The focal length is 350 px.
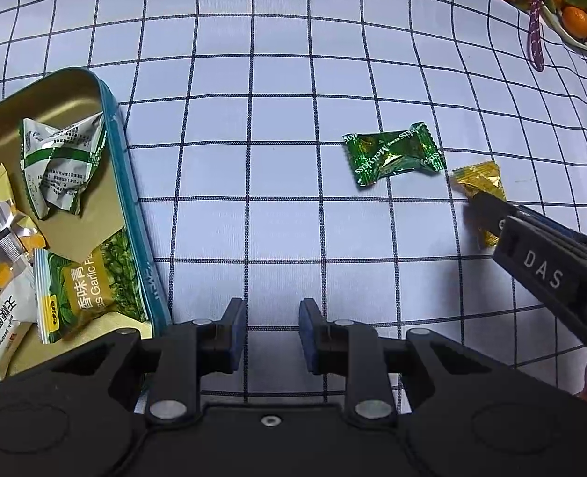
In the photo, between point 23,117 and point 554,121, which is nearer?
point 23,117

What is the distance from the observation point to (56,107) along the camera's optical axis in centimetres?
19.2

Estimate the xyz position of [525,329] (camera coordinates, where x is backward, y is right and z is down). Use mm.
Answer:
(-181, 149, 59)

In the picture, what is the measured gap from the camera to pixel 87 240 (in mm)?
179

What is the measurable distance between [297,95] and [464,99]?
12.3 centimetres

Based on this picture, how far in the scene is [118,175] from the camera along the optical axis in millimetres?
157

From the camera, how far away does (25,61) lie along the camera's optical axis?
0.186 m

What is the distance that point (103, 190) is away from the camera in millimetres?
187

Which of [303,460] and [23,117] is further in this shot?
[23,117]

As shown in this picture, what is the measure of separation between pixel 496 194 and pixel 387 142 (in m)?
0.074

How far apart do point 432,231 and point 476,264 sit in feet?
0.115

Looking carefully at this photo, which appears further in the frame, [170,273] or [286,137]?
[286,137]

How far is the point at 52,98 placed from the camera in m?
0.185

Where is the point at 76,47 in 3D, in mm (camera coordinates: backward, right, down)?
(-196, -163, -144)

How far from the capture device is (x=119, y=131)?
0.175 meters

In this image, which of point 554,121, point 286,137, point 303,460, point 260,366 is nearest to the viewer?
point 303,460

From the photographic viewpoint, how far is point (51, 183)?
16.3 cm

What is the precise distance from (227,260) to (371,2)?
21.6 cm

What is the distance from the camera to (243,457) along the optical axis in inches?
1.95

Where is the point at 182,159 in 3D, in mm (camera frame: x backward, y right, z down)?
(-194, -65, -46)

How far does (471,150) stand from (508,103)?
0.069 metres

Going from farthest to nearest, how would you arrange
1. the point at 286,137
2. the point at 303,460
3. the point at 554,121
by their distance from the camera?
1. the point at 554,121
2. the point at 286,137
3. the point at 303,460

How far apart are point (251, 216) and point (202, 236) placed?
29 mm
